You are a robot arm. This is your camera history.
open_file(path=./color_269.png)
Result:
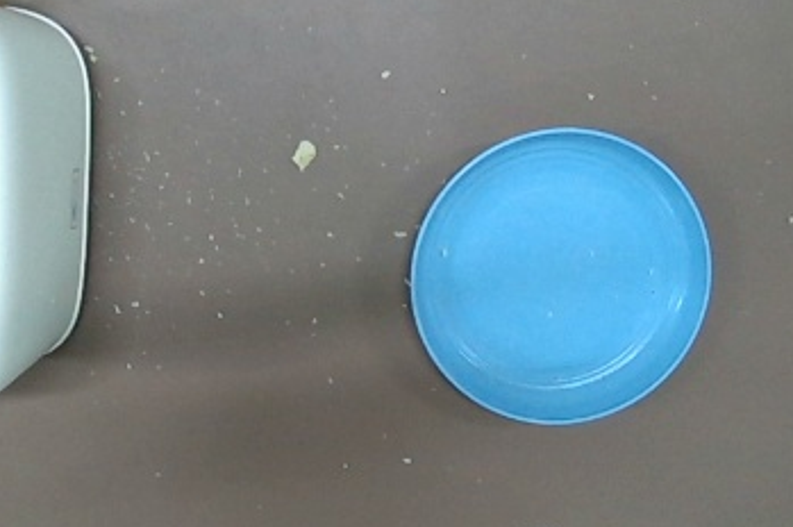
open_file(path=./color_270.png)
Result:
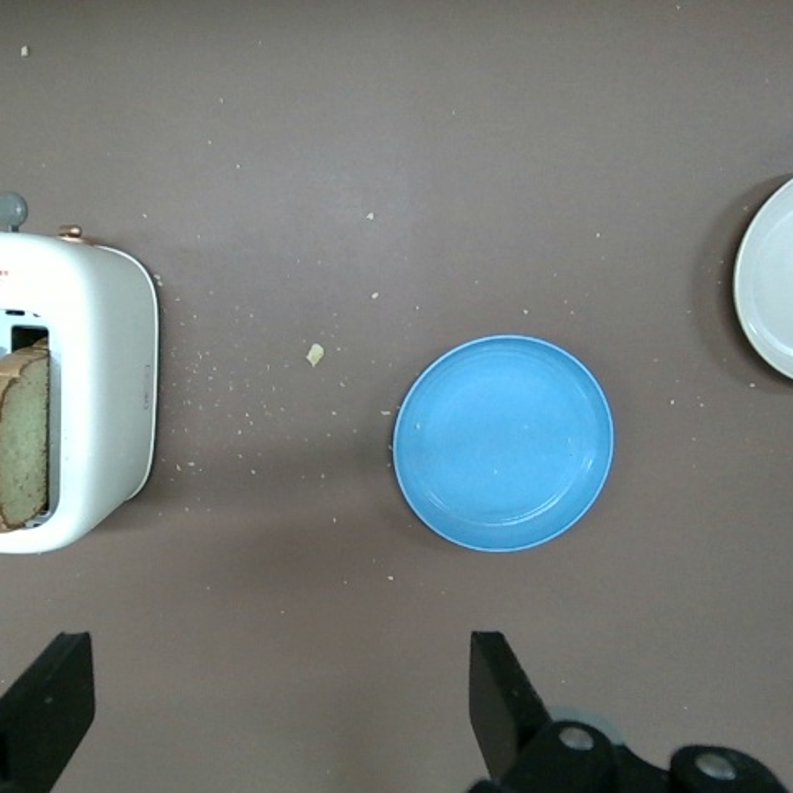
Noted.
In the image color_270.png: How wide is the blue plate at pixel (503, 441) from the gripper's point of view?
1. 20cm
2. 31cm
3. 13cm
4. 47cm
1.
